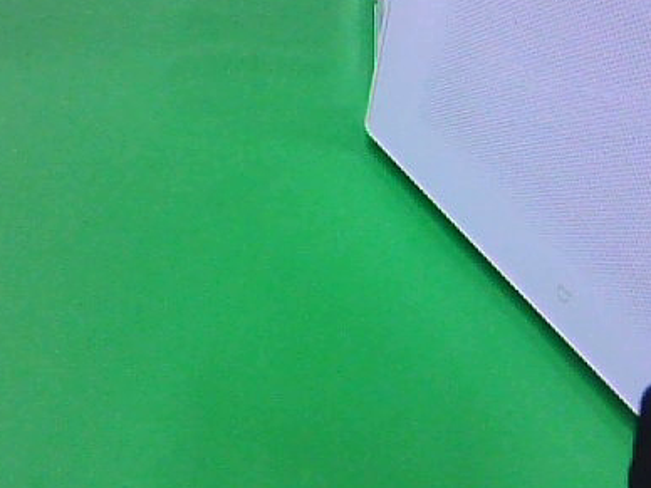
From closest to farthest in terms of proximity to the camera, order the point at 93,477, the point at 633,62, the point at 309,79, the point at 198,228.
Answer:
the point at 633,62 → the point at 93,477 → the point at 198,228 → the point at 309,79

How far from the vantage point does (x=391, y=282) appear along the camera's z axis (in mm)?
478

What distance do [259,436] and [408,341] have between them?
9.9 cm

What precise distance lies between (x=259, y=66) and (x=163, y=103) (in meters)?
0.078

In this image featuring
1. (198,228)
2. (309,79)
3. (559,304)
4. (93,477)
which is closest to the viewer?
(93,477)

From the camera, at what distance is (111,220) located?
490 mm

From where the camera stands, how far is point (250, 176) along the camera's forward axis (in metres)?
0.523

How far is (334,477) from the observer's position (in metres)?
0.399

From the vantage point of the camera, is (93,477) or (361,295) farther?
(361,295)

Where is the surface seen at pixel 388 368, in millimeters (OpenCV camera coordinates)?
(33, 66, 440)

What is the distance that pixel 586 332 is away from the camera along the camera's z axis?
43.6 cm

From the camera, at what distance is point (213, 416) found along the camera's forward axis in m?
0.413

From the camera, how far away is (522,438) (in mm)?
420

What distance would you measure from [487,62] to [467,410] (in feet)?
0.581

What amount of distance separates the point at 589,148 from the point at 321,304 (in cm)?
16.6

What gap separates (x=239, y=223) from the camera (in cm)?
49.6

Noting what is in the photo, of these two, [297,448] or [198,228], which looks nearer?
[297,448]

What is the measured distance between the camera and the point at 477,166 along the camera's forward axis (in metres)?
0.457

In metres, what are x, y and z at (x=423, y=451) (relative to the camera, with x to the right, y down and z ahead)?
(0.048, 0.102, 0.411)

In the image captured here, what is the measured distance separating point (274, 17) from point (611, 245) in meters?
0.343

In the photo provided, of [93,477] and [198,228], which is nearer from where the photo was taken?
[93,477]

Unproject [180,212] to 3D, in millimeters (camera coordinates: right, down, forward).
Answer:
(-88, -19, 499)

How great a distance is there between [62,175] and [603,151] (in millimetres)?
317
